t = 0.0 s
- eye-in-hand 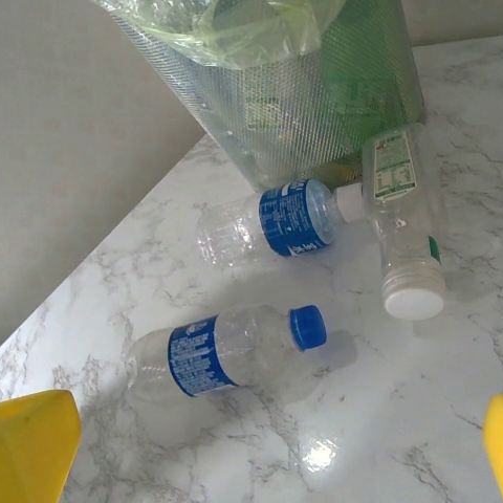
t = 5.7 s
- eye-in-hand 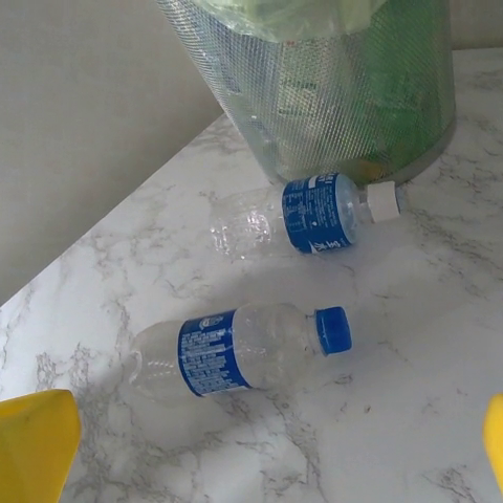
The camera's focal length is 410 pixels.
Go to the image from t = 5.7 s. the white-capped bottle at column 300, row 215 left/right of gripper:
Right
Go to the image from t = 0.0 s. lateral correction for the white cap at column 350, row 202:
Right
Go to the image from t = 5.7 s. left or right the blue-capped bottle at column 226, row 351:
Left
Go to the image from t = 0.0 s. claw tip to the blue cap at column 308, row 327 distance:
20 cm
